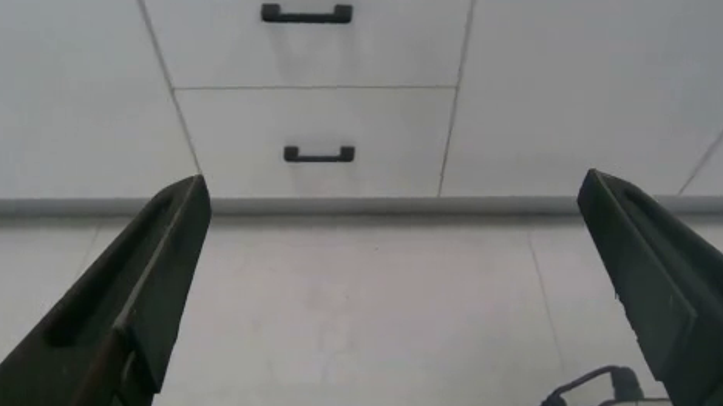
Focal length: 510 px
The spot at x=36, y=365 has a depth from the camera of 7.3 centimetres.
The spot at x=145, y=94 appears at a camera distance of 67.1 centimetres.
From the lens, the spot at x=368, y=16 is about 59.1 centimetres away.
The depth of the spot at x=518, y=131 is 72.9 centimetres.
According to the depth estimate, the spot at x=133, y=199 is 87.0 centimetres from the camera.
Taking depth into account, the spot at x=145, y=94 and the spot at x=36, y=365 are 66.5 centimetres apart.
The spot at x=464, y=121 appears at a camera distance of 71.2 centimetres.
